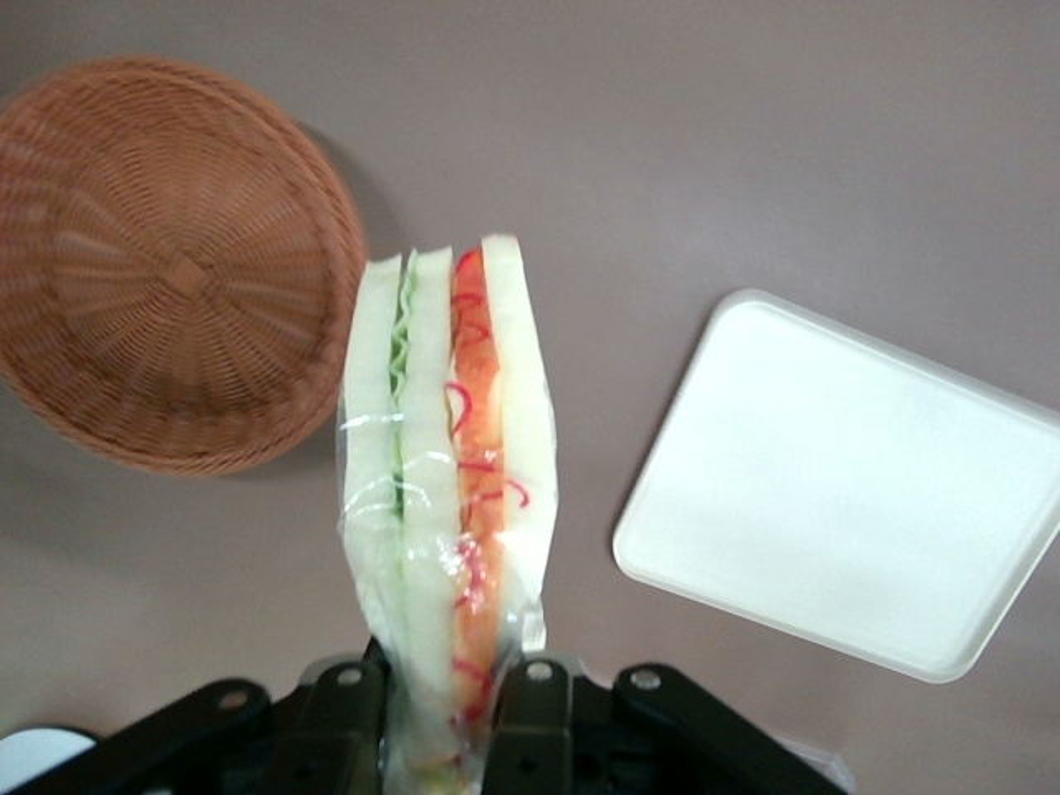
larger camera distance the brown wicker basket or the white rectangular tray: the white rectangular tray
